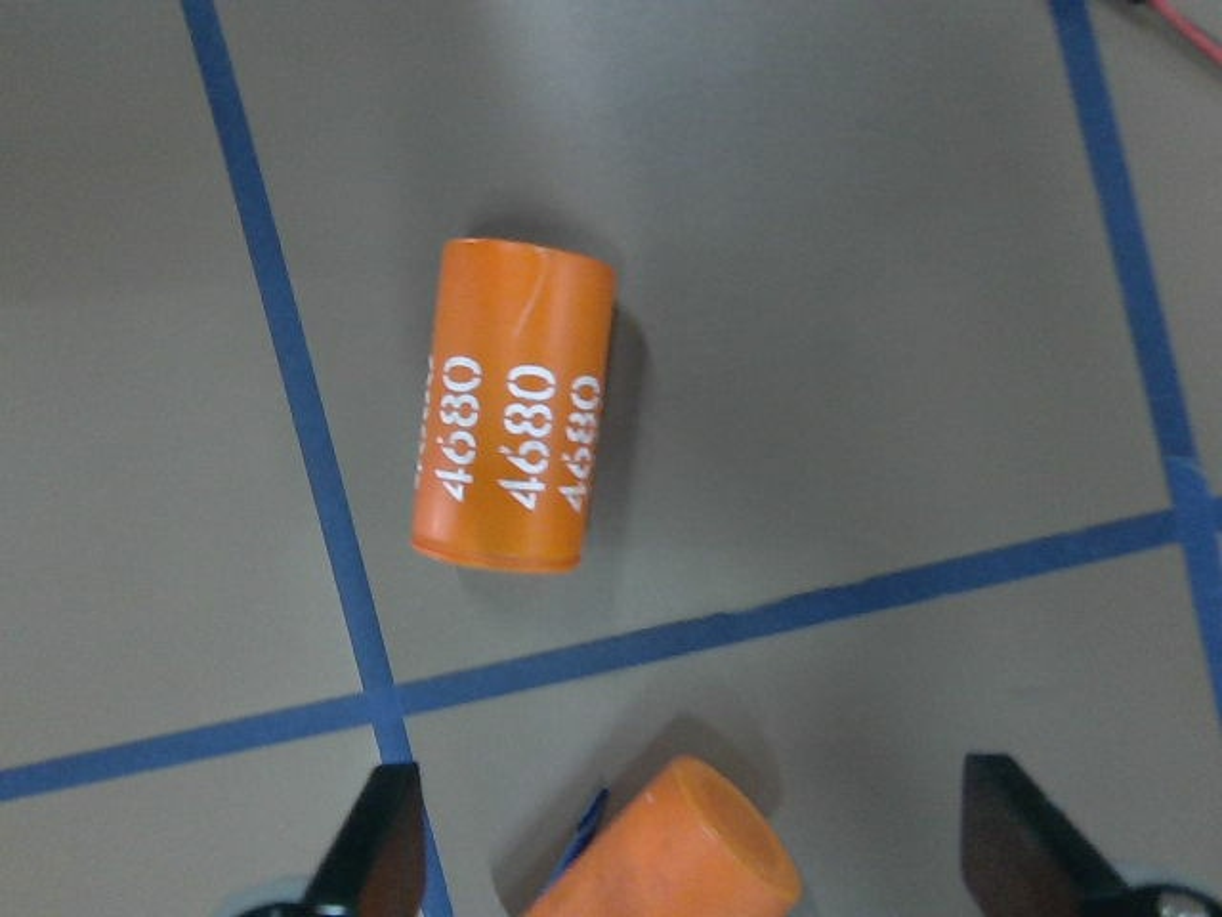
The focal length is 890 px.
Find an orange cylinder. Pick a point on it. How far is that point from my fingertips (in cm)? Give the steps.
Where the fingertips would meet: at (684, 779), depth ~ 16.0 cm
Orange cylinder: at (516, 386), depth ~ 22.0 cm
Forward = object depth - fingertip depth = 22.0 - 16.0 = 6.0 cm
Right of the fingertips ~ -3.7 cm
Down from the fingertips ~ -7.6 cm
Distance = sqrt(forward**2 + right**2 + down**2) = sqrt(6.0**2 + (-3.7)**2 + (-7.6)**2) = 10.4 cm
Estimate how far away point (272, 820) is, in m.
0.28
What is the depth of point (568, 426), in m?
0.23
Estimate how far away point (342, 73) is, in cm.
26.2
